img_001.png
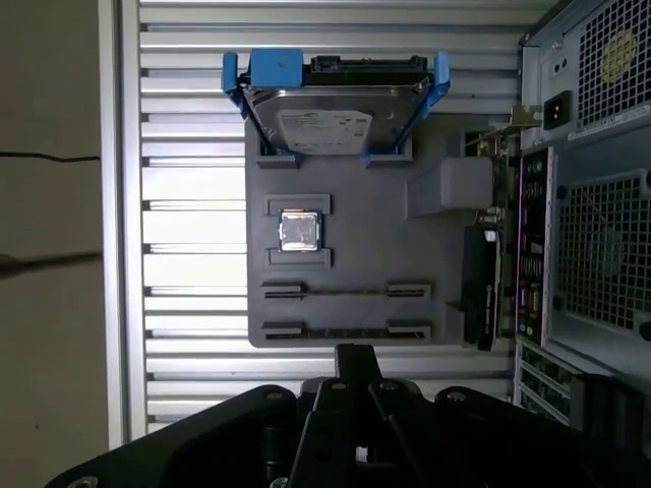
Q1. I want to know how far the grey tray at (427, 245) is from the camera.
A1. Approximately 356 mm

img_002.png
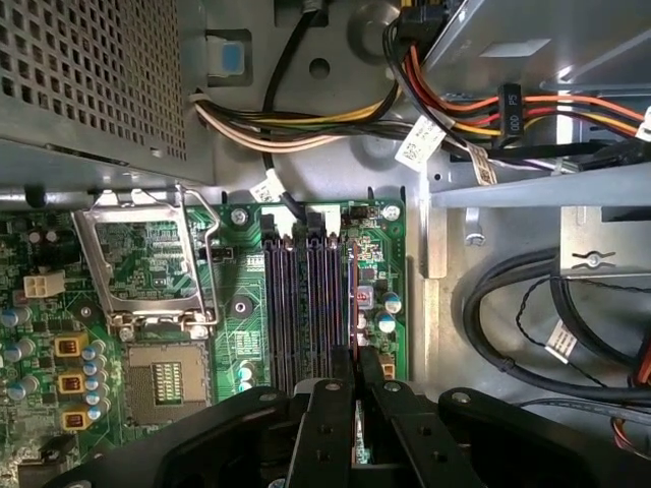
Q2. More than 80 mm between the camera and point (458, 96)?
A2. Yes

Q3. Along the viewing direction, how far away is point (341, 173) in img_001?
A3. Approximately 351 mm

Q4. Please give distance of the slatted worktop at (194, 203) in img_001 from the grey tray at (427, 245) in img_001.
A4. Approximately 211 mm

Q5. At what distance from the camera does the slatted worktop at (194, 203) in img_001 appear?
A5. Approximately 361 mm

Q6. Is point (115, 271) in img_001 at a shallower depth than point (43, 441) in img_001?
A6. Yes

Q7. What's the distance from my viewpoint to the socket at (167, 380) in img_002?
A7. Approximately 196 mm

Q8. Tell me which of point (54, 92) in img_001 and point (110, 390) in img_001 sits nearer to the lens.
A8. Point (110, 390) in img_001

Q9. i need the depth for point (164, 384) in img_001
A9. Approximately 370 mm

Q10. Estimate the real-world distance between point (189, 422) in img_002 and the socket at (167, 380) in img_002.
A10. Approximately 112 mm

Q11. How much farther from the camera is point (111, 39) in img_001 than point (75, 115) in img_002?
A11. 266 mm

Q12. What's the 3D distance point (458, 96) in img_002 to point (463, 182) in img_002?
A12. Approximately 40 mm

